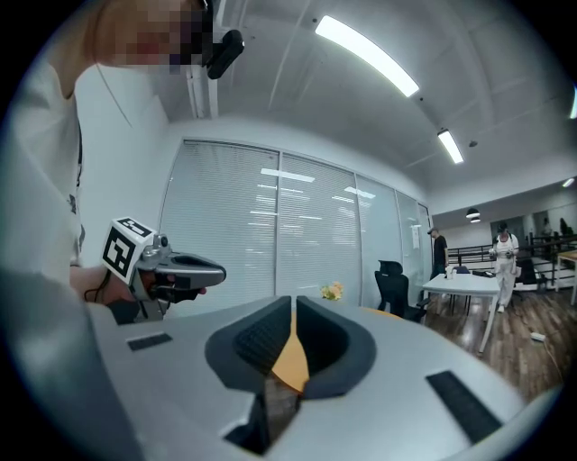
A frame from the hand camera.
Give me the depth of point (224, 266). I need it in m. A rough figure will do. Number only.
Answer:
1.1
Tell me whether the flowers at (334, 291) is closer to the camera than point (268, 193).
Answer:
Yes.
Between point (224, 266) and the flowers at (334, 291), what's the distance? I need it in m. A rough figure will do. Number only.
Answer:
0.9
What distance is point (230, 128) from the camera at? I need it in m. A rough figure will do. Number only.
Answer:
1.3
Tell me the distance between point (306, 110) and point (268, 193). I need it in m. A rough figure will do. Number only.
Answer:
1.6
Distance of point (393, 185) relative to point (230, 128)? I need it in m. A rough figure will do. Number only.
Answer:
2.8
